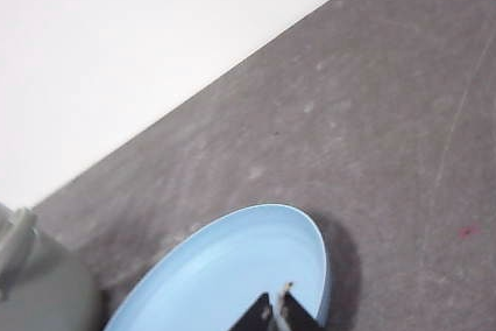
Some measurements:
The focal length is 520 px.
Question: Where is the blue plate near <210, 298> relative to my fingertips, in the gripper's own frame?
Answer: left 4.7 cm, down 12.7 cm, forward 21.2 cm

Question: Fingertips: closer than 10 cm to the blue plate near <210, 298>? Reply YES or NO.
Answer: NO

